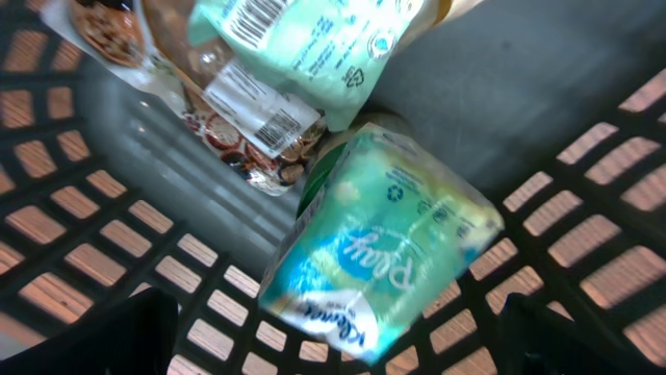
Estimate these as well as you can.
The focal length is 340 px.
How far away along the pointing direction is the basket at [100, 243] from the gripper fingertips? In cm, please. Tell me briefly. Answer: About 8 centimetres.
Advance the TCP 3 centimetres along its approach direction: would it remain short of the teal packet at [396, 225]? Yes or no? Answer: no
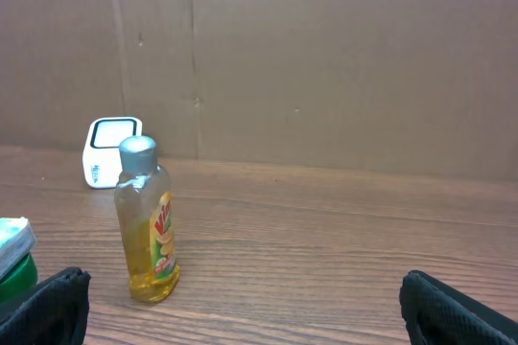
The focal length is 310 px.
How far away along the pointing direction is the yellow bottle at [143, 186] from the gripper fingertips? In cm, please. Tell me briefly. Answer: About 17 centimetres.
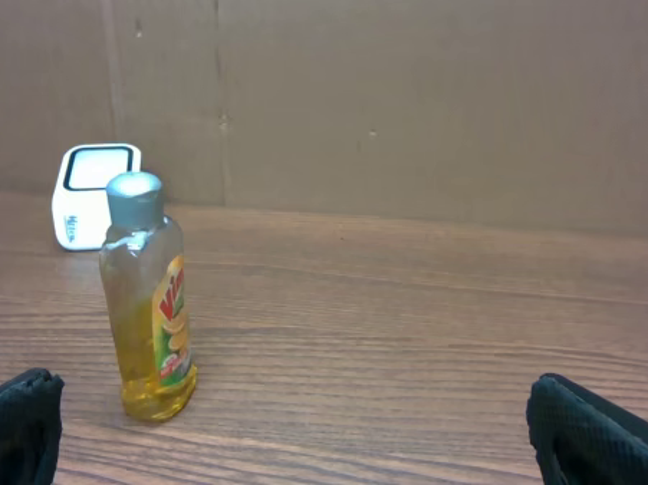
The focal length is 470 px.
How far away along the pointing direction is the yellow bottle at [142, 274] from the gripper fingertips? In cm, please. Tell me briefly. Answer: About 17 centimetres.
